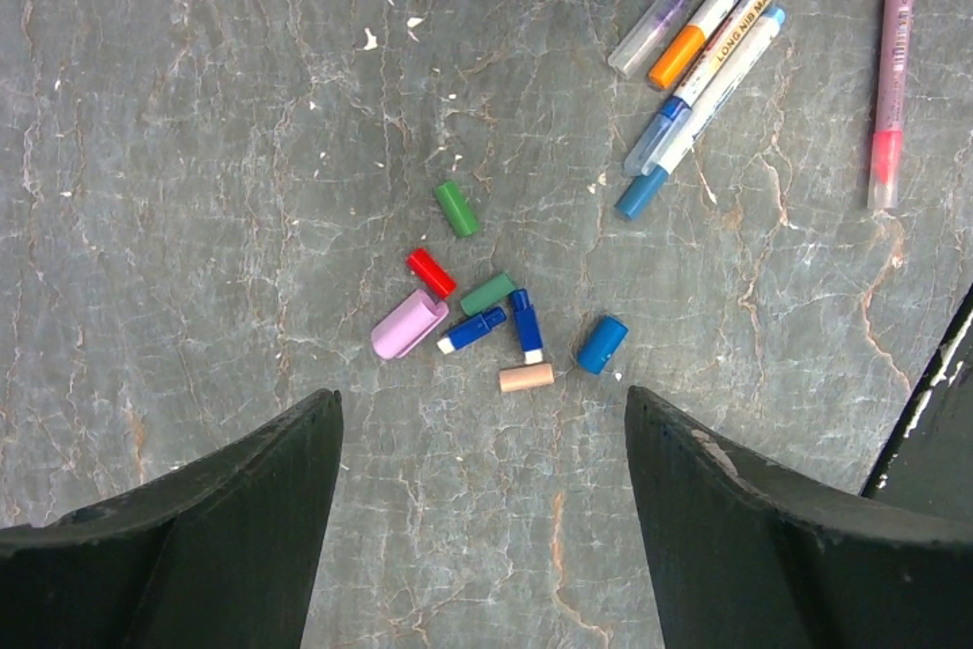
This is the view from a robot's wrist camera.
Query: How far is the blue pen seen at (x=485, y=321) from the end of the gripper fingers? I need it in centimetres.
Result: I estimate 17.5 cm.
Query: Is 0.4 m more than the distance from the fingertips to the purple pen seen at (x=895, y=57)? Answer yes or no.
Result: yes
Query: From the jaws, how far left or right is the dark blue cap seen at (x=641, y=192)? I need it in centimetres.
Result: Should be 8.3 cm right.
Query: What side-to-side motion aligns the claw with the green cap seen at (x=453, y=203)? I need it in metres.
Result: Estimate: 0.016 m left.
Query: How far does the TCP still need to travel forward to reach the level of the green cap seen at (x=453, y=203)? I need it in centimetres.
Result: About 16.9 cm, forward only.
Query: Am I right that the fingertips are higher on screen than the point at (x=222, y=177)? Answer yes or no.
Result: No.
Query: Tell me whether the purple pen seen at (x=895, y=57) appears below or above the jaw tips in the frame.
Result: In the frame, the purple pen seen at (x=895, y=57) is above the jaw tips.
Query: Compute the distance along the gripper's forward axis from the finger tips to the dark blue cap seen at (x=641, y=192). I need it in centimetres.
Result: The dark blue cap seen at (x=641, y=192) is 16.9 cm ahead.
